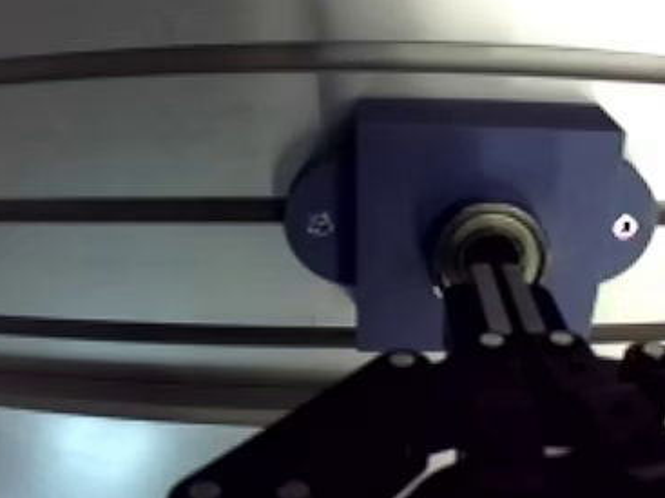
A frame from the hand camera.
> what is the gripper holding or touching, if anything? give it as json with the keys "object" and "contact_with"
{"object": "gripper fingertips", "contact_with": "seem to be at or in the opening of the metal ring, contact not clear"}
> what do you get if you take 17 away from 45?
45 minus 17 is 28.
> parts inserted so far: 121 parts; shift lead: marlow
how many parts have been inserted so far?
121 parts have been inserted so far.
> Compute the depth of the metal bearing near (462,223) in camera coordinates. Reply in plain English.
Close to 19 centimeters.
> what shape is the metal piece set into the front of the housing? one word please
round
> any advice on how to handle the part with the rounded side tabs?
hold it steady by its main body and avoid knocking the metal ring in the middle.
